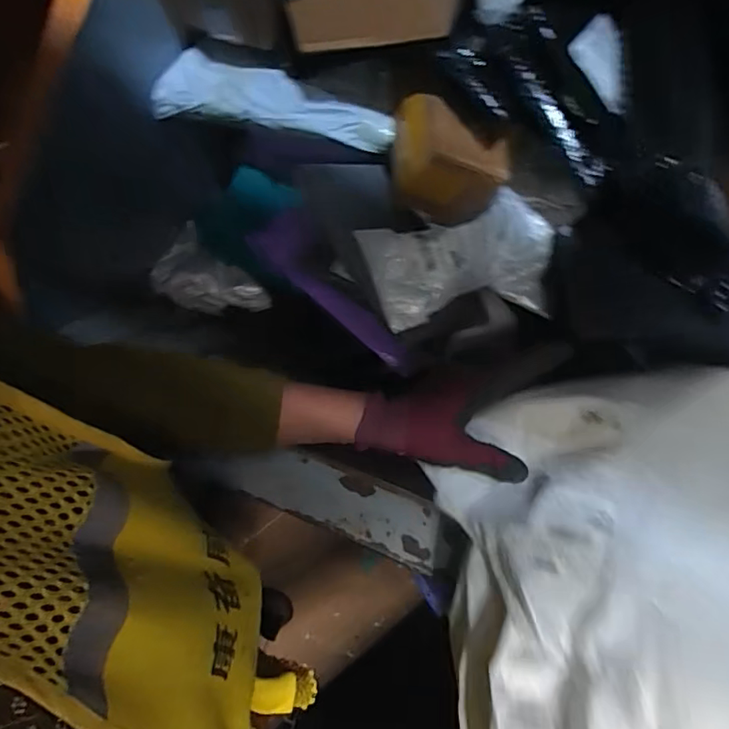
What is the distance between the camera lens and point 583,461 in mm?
392

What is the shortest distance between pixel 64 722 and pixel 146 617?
0.174ft

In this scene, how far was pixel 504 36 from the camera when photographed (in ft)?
1.615

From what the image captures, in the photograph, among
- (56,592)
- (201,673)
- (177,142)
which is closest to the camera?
(56,592)

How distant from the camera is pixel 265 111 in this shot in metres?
0.632

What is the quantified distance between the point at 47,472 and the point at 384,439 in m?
0.251

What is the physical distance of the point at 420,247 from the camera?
0.525 metres

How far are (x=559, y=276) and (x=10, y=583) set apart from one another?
22.61 inches

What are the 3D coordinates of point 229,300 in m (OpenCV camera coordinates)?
(-0.189, -0.090, 0.748)

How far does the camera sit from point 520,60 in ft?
1.639

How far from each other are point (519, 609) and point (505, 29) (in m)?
0.499

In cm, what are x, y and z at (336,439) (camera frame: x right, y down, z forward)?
(-2.4, 6.4, 46.0)

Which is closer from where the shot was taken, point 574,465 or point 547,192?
point 574,465

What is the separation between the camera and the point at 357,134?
616 mm

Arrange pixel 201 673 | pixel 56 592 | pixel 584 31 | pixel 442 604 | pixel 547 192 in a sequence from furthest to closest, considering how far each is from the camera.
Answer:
pixel 442 604, pixel 547 192, pixel 584 31, pixel 201 673, pixel 56 592

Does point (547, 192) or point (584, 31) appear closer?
point (584, 31)

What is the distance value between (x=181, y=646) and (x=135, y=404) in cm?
22.6

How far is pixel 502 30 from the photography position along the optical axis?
49.1 centimetres

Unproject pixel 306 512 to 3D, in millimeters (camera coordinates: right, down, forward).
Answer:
(-59, 151, 545)

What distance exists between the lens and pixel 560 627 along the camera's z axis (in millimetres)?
392

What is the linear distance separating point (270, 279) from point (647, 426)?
514 mm

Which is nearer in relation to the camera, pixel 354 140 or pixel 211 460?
pixel 211 460

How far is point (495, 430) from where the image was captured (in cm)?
43.2
